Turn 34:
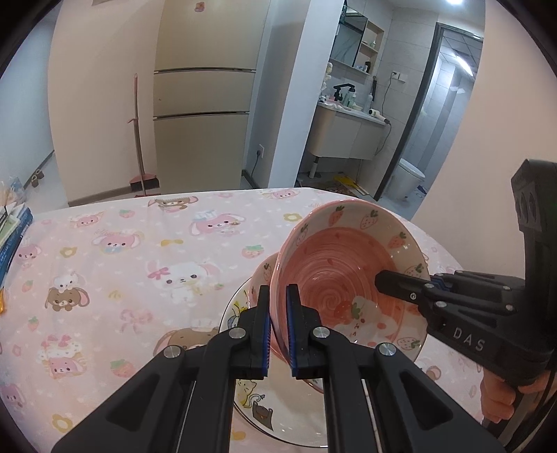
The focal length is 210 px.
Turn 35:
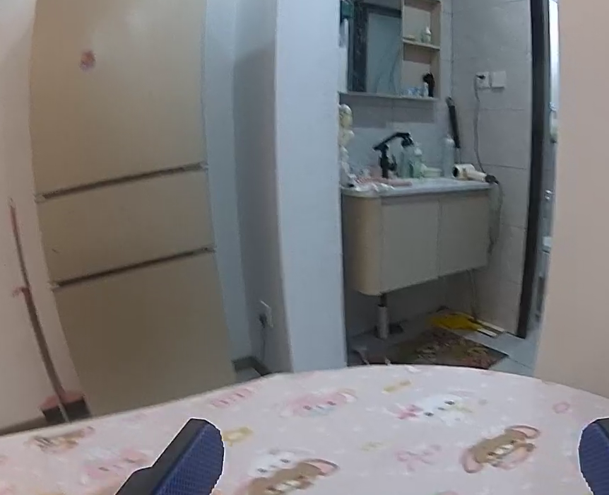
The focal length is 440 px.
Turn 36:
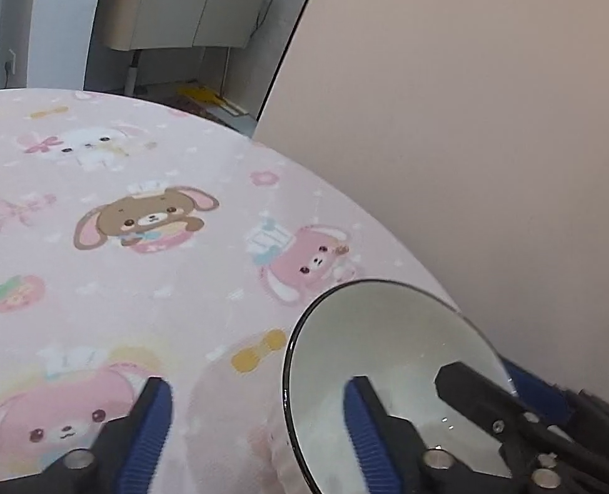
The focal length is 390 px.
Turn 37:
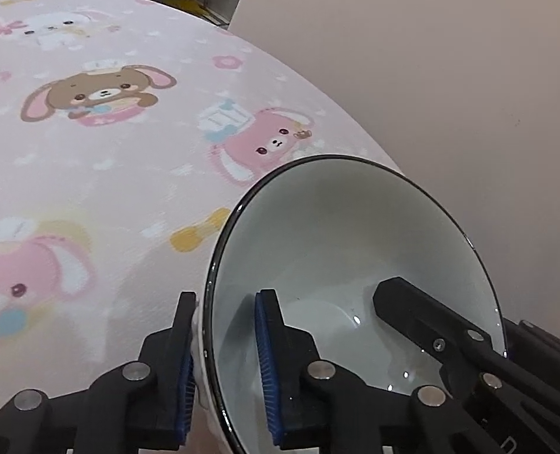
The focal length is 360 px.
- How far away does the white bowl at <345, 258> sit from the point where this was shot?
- 14.3 cm
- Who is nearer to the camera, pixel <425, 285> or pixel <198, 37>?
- Pixel <425, 285>
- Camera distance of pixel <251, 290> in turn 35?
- 184.4 cm
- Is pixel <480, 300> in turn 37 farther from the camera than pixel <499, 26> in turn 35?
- No
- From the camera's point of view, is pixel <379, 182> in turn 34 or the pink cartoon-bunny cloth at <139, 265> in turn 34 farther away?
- Pixel <379, 182> in turn 34
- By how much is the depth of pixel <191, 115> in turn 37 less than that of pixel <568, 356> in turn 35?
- 36.3 cm
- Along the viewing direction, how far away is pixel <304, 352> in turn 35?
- 161.4 cm
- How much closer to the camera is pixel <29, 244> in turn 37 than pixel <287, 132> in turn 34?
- 118.5 cm
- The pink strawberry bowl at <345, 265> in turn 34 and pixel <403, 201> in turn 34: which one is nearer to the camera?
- The pink strawberry bowl at <345, 265> in turn 34
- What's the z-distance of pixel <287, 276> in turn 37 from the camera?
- 13.4 cm
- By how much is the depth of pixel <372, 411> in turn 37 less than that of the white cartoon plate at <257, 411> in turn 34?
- 6.0 cm
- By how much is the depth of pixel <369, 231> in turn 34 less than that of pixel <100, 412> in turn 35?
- 104.6 cm
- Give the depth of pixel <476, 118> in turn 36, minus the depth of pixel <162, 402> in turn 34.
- 31.2 cm
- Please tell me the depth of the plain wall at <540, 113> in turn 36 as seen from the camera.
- 30.9 cm
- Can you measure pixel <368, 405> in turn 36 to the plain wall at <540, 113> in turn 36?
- 35.0 cm
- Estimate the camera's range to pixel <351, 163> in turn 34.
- 228.1 cm
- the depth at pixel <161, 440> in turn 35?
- 41.6 cm
